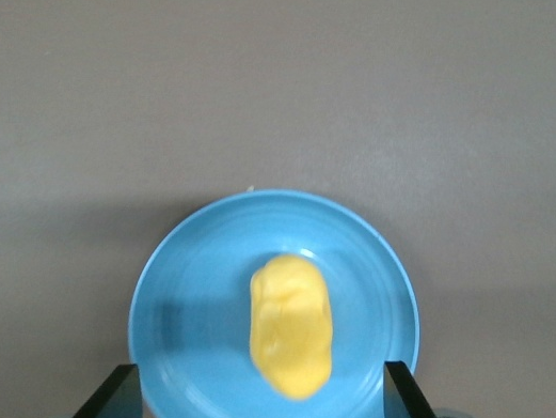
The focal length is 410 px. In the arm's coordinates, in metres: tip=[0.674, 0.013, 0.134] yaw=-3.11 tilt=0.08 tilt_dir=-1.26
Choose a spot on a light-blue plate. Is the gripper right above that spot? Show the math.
Light-blue plate: at (205, 390)
Going straight down, the gripper lands at: (273, 315)
Gap right in the image ~ -0.051 m
Gap up in the image ~ -0.067 m
Image right, in the arm's axes = (cos(yaw), sin(yaw)) = (cos(-3.11), sin(-3.11)) = (-1.000, -0.032)
Image up, in the arm's axes = (-sin(yaw), cos(yaw)) = (0.032, -1.000)
Move = gap right * image right + gap up * image up = -0.051 * (-1.000, -0.032) + (-0.067) * (0.032, -1.000) = (0.049, 0.069) m
Target = tip + move = (0.674, 0.013) + (0.049, 0.069) = (0.723, 0.082) m
Distance to move = sqrt(0.049**2 + 0.069**2) = 0.085 m
Lined up (within 0.02 m)? 0.085 >= 0.02, so no
